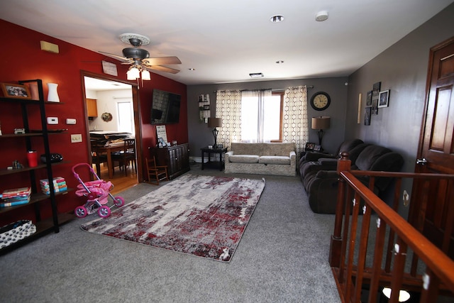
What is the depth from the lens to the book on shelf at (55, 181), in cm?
279.9
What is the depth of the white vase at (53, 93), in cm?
273.0
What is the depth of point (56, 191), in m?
2.781
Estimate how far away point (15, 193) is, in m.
2.371
